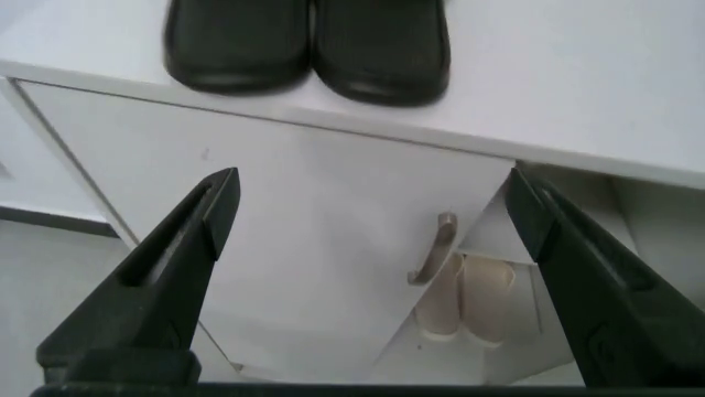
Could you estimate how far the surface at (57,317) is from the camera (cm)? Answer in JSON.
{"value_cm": 73.5}
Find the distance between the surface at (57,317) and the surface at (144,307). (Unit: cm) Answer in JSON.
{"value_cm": 88.9}
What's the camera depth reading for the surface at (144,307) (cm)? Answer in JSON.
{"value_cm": 7.8}
